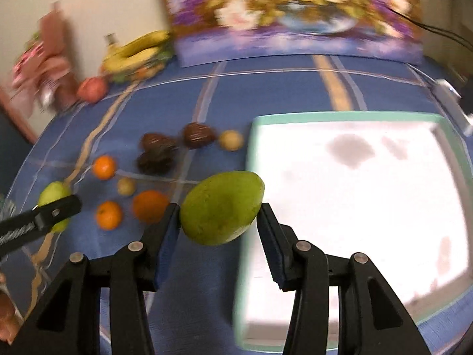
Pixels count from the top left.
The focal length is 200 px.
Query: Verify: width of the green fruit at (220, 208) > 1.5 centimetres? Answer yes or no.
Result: Yes.
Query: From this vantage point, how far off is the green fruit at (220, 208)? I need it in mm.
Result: From where the picture was taken, the green fruit at (220, 208) is about 102 millimetres away.
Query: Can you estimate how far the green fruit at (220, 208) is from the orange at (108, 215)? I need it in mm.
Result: Taking depth into account, the orange at (108, 215) and the green fruit at (220, 208) are 171 millimetres apart.
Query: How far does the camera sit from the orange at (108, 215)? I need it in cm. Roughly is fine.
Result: The orange at (108, 215) lies at roughly 21 centimetres from the camera.
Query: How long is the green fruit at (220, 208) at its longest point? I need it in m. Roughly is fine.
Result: The true length of the green fruit at (220, 208), not its pixel size, is 0.05 metres.
